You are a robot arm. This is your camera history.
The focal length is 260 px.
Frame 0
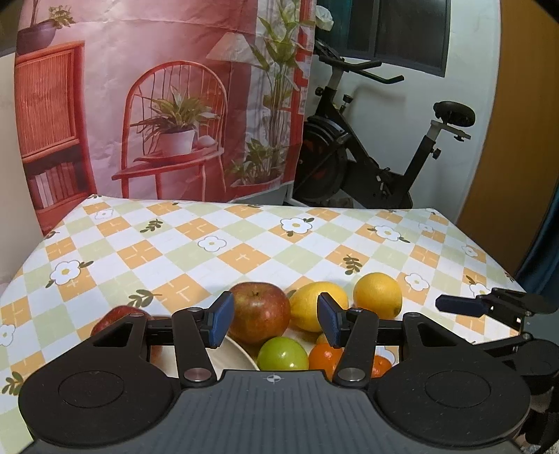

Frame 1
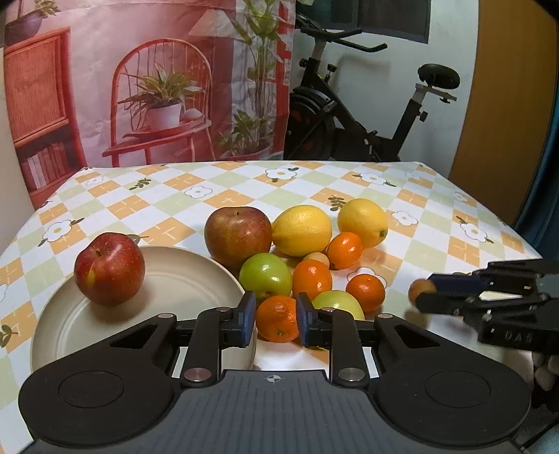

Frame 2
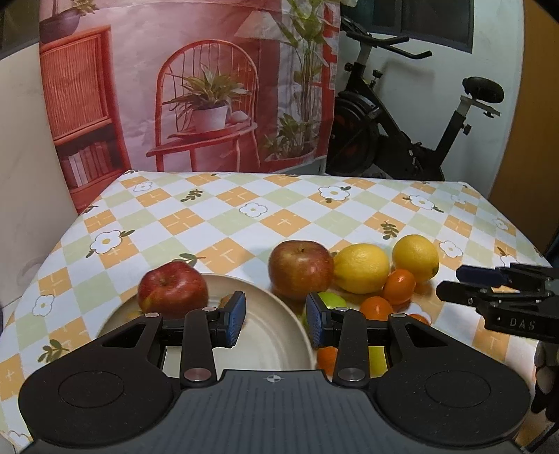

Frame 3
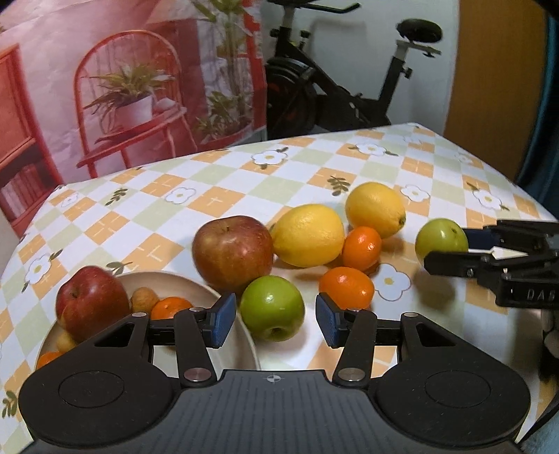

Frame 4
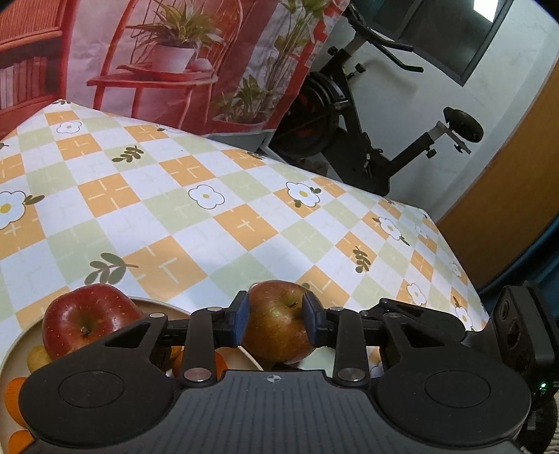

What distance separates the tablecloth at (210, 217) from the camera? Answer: about 273 millimeters
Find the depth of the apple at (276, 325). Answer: about 158 millimeters
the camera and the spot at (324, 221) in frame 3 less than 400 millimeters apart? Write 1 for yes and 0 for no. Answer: 1
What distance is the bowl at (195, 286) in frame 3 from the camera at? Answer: about 196 millimeters
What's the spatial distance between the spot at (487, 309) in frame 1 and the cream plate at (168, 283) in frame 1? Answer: about 272 millimeters
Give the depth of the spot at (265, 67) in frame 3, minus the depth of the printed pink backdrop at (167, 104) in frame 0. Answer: 454 millimeters
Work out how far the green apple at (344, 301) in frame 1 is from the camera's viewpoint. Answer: about 182 millimeters
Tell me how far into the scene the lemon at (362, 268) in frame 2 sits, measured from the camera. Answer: about 257 millimeters
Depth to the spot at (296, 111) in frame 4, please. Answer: about 1247 millimeters
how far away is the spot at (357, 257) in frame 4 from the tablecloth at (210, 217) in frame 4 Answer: about 196 millimeters
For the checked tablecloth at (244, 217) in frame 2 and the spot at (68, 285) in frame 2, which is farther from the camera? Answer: the checked tablecloth at (244, 217) in frame 2
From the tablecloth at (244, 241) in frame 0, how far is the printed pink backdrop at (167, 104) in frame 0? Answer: about 618 millimeters
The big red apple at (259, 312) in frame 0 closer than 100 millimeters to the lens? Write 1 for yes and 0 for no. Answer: 0
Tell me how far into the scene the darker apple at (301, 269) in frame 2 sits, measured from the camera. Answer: about 241 millimeters
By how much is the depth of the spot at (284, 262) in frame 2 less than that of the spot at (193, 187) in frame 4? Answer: 45 millimeters
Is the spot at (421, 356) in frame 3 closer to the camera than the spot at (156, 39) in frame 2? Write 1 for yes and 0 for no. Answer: 1
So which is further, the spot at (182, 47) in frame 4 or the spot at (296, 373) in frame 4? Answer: the spot at (182, 47) in frame 4
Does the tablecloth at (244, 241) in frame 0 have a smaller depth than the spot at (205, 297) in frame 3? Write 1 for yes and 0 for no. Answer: 0
